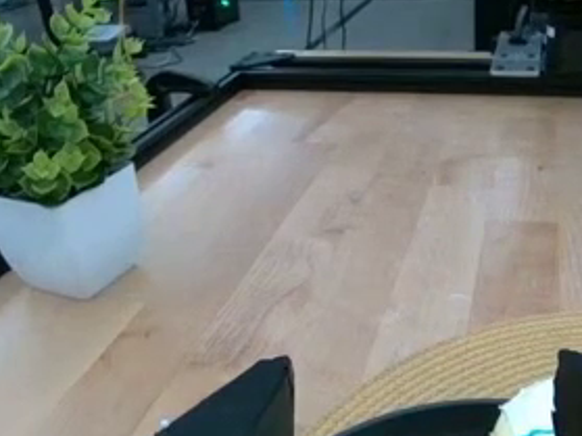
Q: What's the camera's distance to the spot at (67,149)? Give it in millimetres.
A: The depth is 376 mm.
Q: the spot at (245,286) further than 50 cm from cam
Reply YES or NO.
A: NO
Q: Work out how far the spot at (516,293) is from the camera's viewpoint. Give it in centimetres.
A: About 38.5 cm.
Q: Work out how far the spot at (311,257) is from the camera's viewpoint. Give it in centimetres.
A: Depth: 44.8 cm.
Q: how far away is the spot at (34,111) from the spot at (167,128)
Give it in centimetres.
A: 29.4 cm or so.
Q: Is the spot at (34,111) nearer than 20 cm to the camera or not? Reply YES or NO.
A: NO
